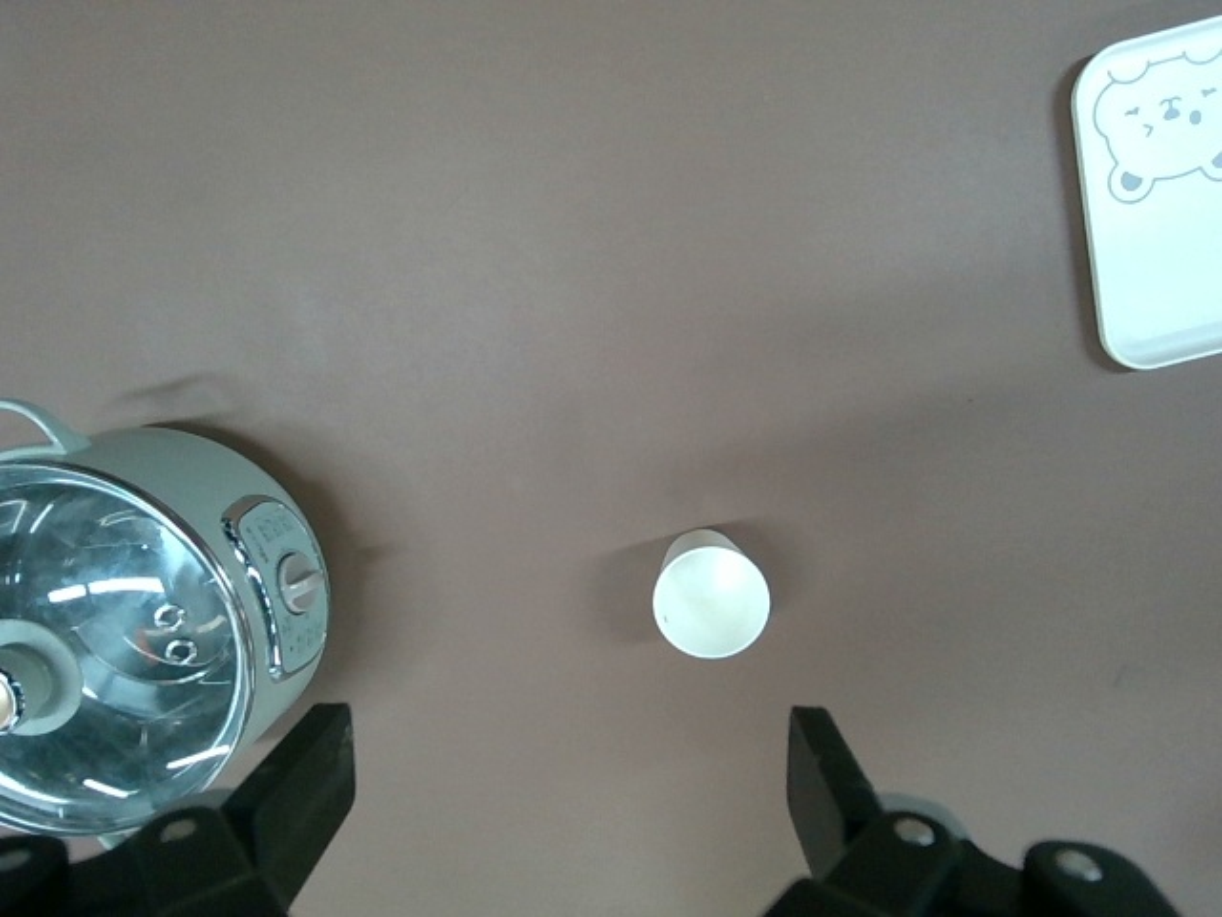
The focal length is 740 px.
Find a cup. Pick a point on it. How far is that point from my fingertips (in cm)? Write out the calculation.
Where the fingertips would meet: pixel (570, 746), depth ≈ 16.4 cm
Cup: pixel (711, 593), depth ≈ 49.2 cm
Ahead = object depth − fingertip depth = 49.2 − 16.4 = 32.8 cm
Right of the fingertips ≈ 7.3 cm
Down from the fingertips ≈ 2.2 cm
Distance = √(ahead² + right² + down²) = √(32.8² + 7.3² + 2.2²) = 33.7 cm
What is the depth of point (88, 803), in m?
0.48
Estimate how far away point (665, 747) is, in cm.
59.5
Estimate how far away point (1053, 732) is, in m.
0.59
